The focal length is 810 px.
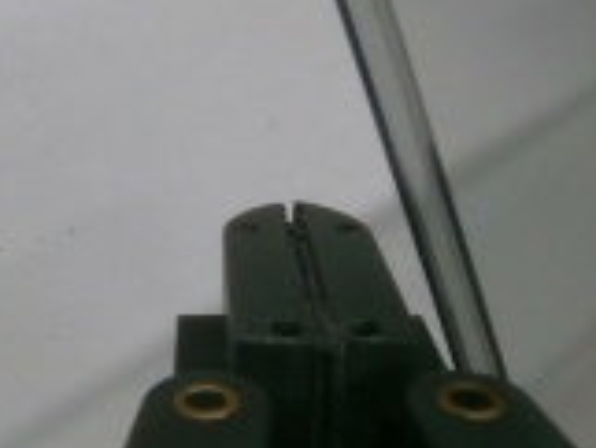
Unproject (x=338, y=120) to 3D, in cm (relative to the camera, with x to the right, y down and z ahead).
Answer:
(0.9, -2.5, 19.8)

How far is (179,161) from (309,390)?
0.334 ft

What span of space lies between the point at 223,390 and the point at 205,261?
0.088 metres

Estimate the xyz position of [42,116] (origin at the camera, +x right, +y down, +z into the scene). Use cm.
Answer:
(-5.5, -2.3, 16.9)

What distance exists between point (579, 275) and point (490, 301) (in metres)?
0.027

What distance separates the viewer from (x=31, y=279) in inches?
5.72

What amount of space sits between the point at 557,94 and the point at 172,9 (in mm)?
110

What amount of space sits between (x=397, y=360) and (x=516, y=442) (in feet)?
0.053

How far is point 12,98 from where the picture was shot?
16.9 cm

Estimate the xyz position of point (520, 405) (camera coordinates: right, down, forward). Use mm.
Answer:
(19, 16, 73)

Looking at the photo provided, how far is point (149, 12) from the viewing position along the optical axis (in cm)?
19.9

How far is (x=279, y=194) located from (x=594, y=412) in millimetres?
78

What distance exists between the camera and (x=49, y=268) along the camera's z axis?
148 mm

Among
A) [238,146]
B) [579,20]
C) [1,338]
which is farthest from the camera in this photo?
[579,20]

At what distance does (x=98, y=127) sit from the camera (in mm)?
172

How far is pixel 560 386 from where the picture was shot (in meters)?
0.171

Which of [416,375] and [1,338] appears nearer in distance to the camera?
[416,375]

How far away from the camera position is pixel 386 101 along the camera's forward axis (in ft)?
0.683

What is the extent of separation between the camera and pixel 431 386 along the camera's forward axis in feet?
0.247

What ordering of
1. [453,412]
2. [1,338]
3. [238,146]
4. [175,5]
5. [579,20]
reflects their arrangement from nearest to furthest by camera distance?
[453,412], [1,338], [238,146], [175,5], [579,20]

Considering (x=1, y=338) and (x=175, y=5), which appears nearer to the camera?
(x=1, y=338)

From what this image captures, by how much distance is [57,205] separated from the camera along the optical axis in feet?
0.514
